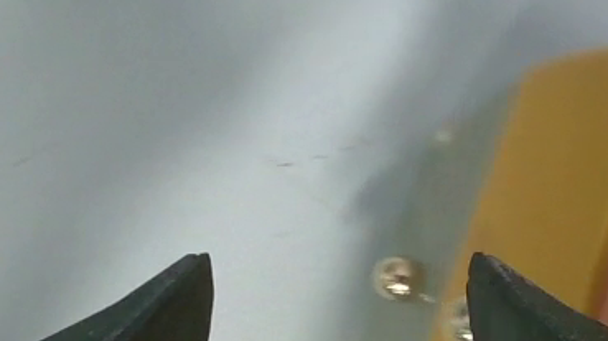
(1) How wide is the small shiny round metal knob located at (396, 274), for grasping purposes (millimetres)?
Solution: 24 millimetres.
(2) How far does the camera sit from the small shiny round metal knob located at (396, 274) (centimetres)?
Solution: 30.2 centimetres.
